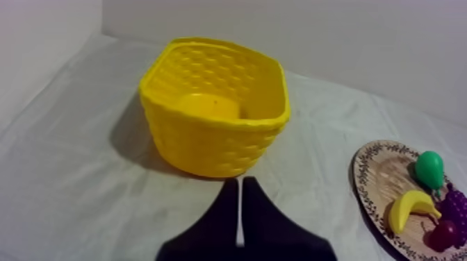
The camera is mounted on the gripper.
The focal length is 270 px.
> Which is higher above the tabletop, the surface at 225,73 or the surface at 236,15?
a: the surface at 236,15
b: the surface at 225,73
a
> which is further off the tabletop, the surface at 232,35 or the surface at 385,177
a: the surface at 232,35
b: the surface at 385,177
a
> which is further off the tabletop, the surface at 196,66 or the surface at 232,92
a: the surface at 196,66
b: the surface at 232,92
a
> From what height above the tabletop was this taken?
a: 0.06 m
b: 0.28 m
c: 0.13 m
b
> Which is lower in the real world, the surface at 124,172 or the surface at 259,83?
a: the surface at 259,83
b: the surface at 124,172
b
